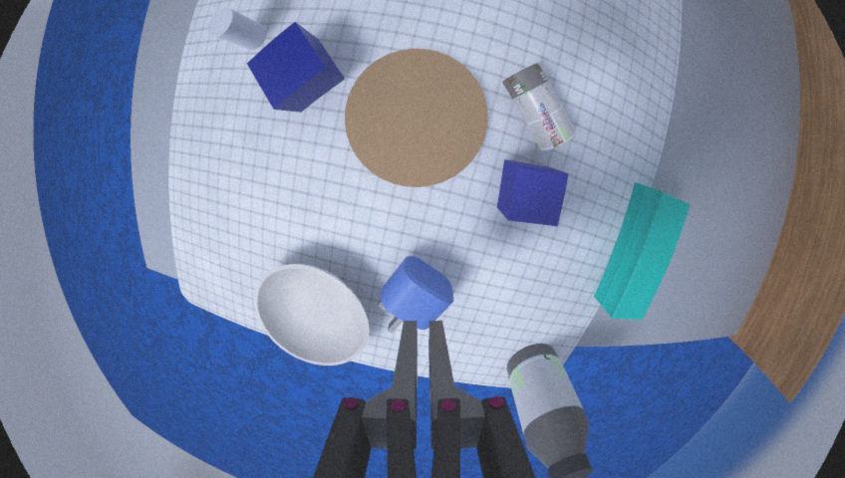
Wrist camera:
| Wrist image vertical direction from the gripper axis for the coaster at (416,118) | up |
| wrist-cam end effector alignment to the bottle at (549,411) (cm) | right by 9.0, down by 8.5 |
| the cube at (294,70) side relative to gripper (left/right) | left |
| the block at (641,252) lateral offset from jaws (cm) | right by 15.6 |
